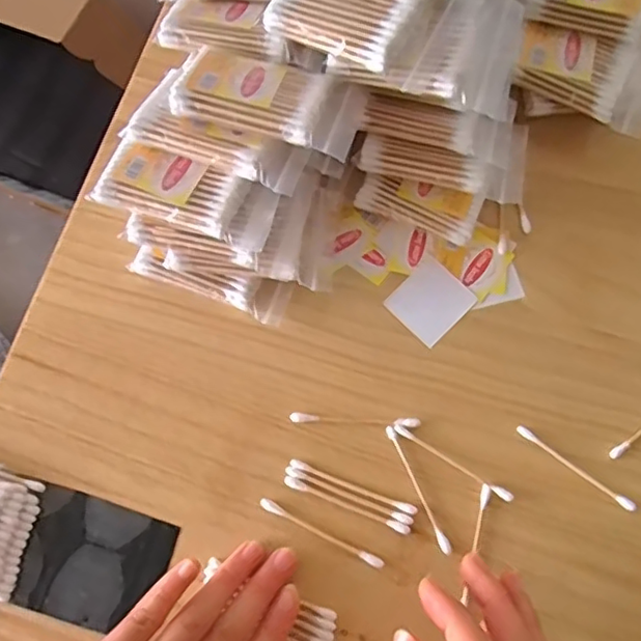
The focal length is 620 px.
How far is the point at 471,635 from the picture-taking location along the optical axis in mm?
247

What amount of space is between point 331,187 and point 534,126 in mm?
137

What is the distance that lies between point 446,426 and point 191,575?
0.503 ft

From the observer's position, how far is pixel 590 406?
0.346 m

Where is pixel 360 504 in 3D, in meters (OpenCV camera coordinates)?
(0.021, 0.099, 0.332)

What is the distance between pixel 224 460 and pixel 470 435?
13.7 cm

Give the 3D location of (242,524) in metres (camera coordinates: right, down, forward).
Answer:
(-0.042, 0.109, 0.331)

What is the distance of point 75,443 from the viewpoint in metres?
0.348

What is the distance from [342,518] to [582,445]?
0.138 m

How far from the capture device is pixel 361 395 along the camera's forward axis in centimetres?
34.7

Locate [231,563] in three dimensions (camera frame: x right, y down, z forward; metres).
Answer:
(-0.045, 0.124, 0.315)

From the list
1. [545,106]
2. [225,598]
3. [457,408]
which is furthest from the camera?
[545,106]

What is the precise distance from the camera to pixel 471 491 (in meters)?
0.333

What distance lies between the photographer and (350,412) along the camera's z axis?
0.345 meters

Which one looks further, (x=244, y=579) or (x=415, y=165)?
(x=415, y=165)

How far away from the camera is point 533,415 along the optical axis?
1.132 feet

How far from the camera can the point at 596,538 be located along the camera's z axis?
1.075ft

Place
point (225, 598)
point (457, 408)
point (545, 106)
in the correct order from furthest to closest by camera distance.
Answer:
point (545, 106) > point (457, 408) > point (225, 598)

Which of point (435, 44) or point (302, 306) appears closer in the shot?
point (435, 44)

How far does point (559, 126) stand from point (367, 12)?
155 mm

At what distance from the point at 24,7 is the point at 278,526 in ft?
2.062

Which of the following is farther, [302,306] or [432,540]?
[302,306]

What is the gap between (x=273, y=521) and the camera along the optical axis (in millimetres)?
329
